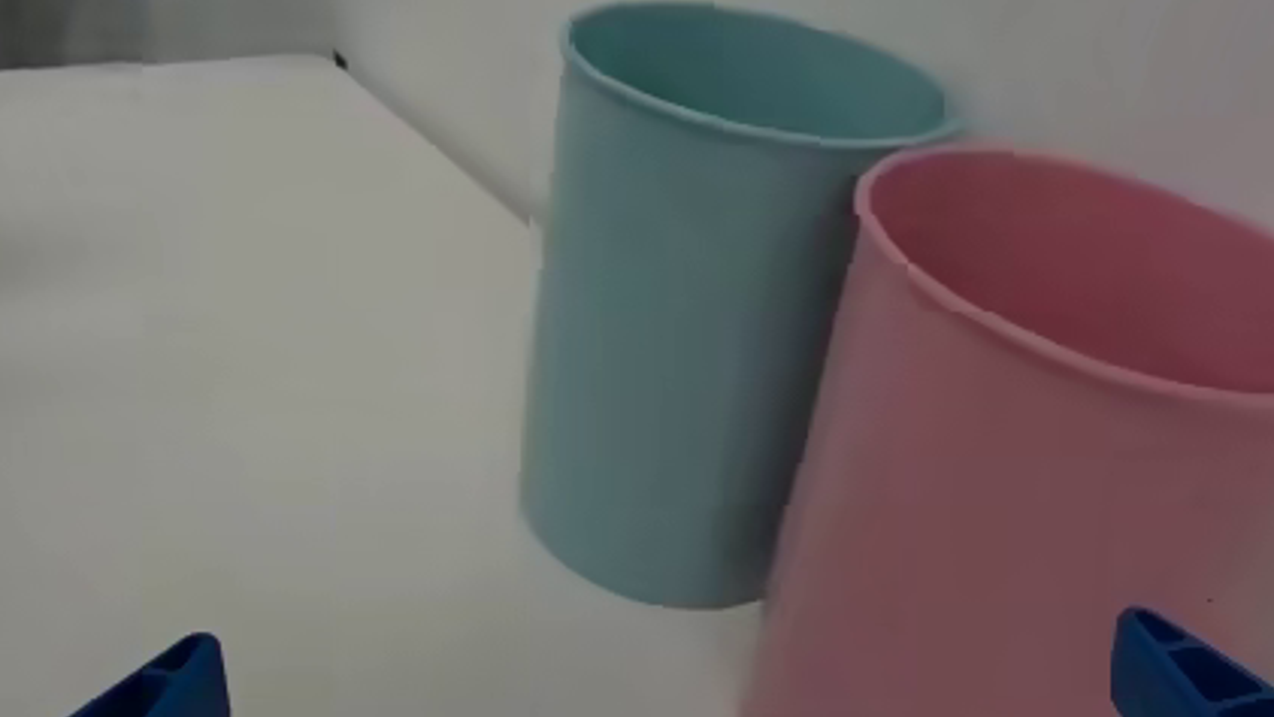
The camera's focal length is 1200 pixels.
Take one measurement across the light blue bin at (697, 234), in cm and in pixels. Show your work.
Actual size: about 26.2 cm
Opposite edges: (560, 558), (786, 19)
Size in the image = sqrt((786 - 560)^2 + (558 - 19)^2) = 584 px
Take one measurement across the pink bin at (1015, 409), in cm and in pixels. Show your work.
Actual size: about 14.3 cm
Opposite edges: (794, 491), (1240, 590)
Size in the image = sqrt((1240 - 794)^2 + (590 - 491)^2) = 457 px
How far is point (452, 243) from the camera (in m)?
0.781
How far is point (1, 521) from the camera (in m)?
0.493
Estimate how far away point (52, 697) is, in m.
0.422
